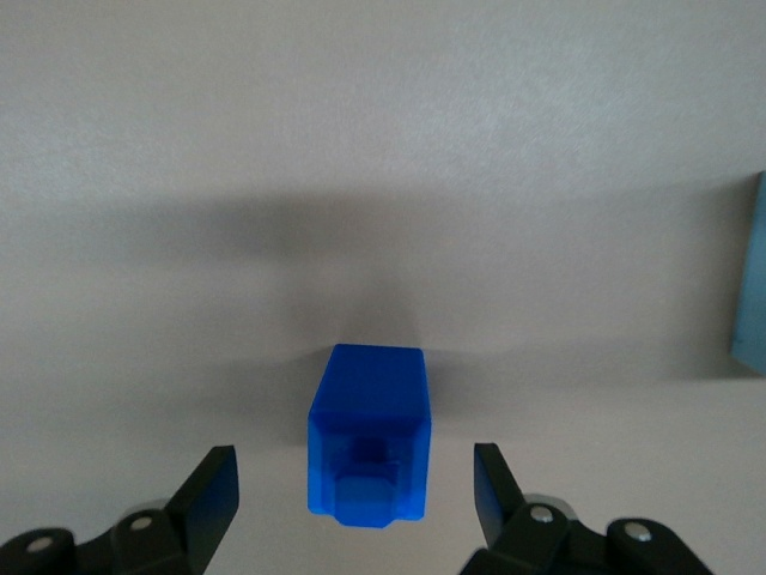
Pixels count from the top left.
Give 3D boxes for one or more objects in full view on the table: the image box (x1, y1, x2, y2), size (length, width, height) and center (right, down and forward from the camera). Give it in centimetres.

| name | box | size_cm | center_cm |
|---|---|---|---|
| blue plastic block | [308, 344, 431, 528] | [4.6, 4.5, 8.1] | [-0.5, 5.9, 20.1] |

